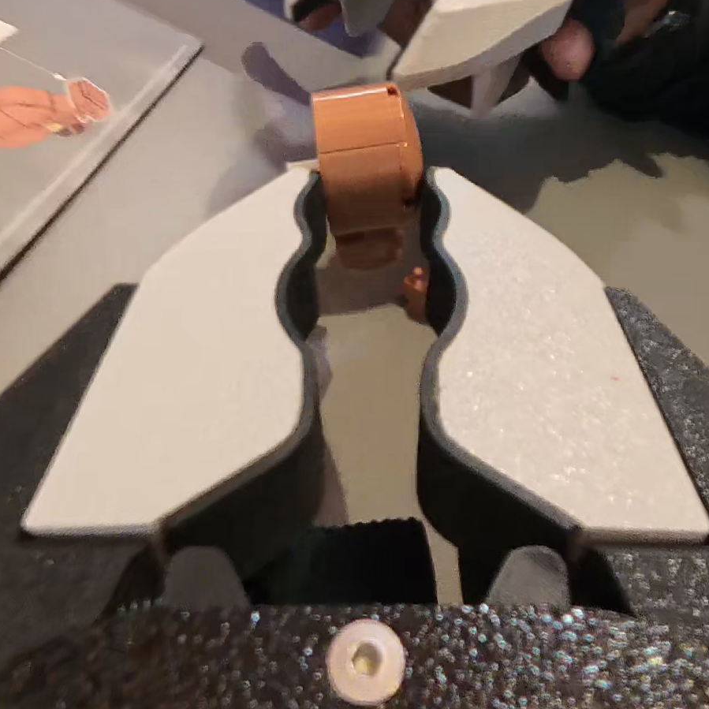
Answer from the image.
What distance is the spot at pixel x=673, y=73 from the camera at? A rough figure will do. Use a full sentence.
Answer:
In camera coordinates, the spot at pixel x=673, y=73 has a depth of 33 cm.
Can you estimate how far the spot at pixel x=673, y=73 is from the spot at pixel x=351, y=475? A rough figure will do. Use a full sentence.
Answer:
The spot at pixel x=351, y=475 and the spot at pixel x=673, y=73 sit about 30 cm from each other.
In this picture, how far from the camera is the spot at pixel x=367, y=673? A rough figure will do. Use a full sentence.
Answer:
The distance between the lens and the spot at pixel x=367, y=673 is 6 cm.
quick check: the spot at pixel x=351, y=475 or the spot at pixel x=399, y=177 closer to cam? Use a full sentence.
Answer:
In this photo, of the spot at pixel x=351, y=475 and the spot at pixel x=399, y=177, the one closer to the camera is the spot at pixel x=399, y=177.
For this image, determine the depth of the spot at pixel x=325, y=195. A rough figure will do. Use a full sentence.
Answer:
The z-distance from the camera to the spot at pixel x=325, y=195 is 12 cm.
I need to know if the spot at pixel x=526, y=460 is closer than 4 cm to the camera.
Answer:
no
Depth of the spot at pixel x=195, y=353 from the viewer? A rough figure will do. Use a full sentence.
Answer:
The estimated depth of the spot at pixel x=195, y=353 from the camera is 8 cm.
